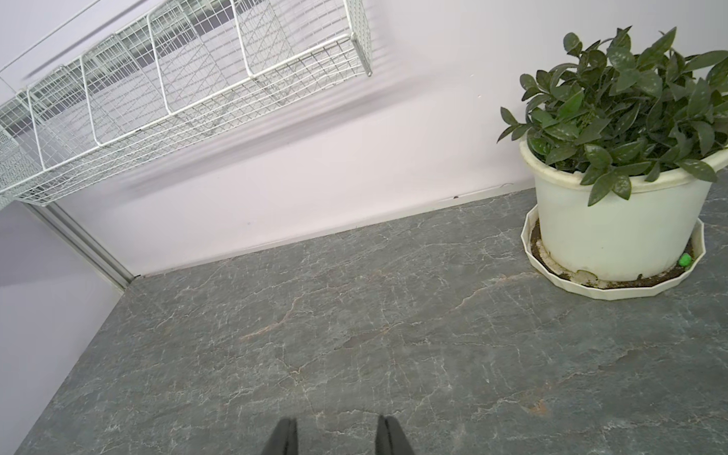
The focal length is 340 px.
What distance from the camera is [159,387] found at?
502 mm

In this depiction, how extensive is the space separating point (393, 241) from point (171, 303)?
0.461 meters

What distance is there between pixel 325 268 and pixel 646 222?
404 millimetres

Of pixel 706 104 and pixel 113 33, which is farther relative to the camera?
pixel 113 33

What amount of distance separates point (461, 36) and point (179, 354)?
24.29 inches

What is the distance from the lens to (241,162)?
605mm

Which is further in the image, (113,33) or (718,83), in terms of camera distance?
(113,33)

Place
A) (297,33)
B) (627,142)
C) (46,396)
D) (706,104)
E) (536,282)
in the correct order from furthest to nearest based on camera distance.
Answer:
(46,396) > (297,33) > (536,282) > (627,142) > (706,104)

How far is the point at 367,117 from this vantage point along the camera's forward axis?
0.545 meters

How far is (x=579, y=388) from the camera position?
33.7cm

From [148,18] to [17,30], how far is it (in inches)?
9.22

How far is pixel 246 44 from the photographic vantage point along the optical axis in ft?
1.588

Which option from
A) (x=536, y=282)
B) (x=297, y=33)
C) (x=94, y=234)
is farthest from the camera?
(x=94, y=234)

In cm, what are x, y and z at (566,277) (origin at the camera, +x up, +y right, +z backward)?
(-5.6, 23.1, -41.8)

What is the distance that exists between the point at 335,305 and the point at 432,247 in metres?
0.167

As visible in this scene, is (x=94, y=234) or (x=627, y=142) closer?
(x=627, y=142)

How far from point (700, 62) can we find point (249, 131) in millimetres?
529

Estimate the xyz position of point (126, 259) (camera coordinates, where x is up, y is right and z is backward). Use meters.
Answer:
(-0.074, -0.583, -0.783)

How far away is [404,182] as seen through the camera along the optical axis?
1.996 ft

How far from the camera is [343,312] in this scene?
491 mm

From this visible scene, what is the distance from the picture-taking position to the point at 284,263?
0.616m

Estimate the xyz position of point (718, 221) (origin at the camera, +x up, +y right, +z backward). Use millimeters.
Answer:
(4, 383, -414)

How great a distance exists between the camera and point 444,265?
0.493m
